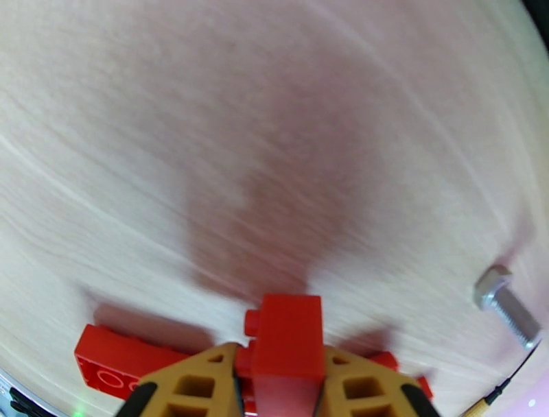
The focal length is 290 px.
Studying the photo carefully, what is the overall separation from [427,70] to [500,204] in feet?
0.236

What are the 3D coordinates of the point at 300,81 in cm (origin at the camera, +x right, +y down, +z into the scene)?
(0.6, -3.7, 7.4)

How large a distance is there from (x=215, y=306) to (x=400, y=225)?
75mm

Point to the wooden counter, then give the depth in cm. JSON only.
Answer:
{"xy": [274, 137], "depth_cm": 8.1}

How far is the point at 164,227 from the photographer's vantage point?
90 millimetres

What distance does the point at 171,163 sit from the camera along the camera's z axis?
0.266 feet

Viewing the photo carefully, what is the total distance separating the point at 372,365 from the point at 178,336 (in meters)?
0.082

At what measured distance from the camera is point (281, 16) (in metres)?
0.065

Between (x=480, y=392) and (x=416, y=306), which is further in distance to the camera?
(x=480, y=392)

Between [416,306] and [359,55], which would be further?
[416,306]

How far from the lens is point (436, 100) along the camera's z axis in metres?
0.079

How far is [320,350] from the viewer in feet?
0.232

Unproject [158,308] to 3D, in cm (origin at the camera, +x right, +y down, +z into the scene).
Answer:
(-4.8, 3.8, 10.5)

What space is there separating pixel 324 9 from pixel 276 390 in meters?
0.107

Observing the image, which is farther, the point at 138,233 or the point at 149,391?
the point at 138,233

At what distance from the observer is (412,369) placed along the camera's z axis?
0.146 meters

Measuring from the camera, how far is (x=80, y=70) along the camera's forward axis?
64mm

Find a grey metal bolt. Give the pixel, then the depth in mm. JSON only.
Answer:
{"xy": [508, 308], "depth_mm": 98}

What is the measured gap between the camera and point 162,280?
0.099 m
